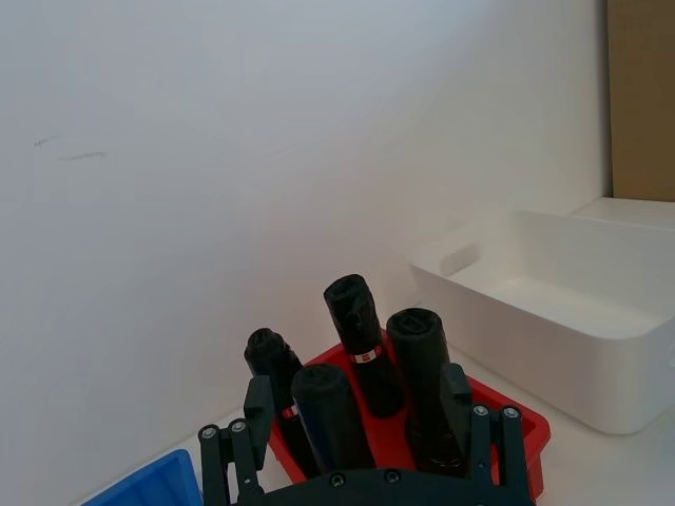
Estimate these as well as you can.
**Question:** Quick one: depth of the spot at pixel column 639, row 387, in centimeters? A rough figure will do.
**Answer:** It's about 33 centimetres away.

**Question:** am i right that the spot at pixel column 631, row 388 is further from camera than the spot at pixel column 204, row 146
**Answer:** no

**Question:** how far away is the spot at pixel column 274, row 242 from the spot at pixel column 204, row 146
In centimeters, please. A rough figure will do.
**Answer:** Approximately 14 centimetres.

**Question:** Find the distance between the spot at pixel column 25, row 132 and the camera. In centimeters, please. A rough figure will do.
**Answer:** Maybe 39 centimetres.

